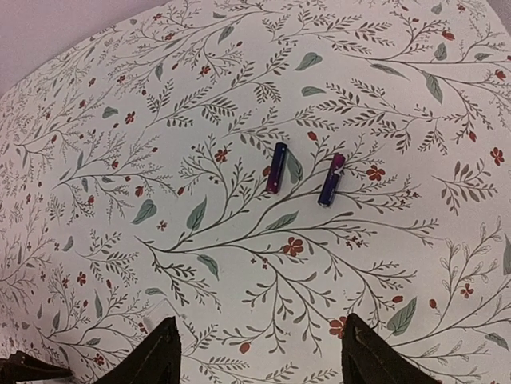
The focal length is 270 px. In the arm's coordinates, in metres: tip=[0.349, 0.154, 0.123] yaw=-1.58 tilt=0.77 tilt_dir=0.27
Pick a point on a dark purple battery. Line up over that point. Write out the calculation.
Dark purple battery: pixel (332, 179)
Spot straight below the gripper: (298, 297)
Offset right in the picture ≈ 0.033 m
Offset up in the picture ≈ 0.090 m
Picture right, in the arm's axes = (cos(yaw), sin(yaw)) = (cos(-1.58), sin(-1.58)) = (-0.009, -1.000)
Picture up, in the arm's axes = (-sin(yaw), cos(yaw)) = (1.000, -0.009)
Move = offset right × picture right + offset up × picture up = 0.033 × (-0.009, -1.000) + 0.090 × (1.000, -0.009) = (0.090, -0.034) m
Goal = tip + move = (0.349, 0.154) + (0.090, -0.034) = (0.439, 0.120) m
Length of the move = √(0.090² + (-0.034)²) = 0.096 m
Lined up before the move (within 0.02 m)? 0.096 ≥ 0.02, so no
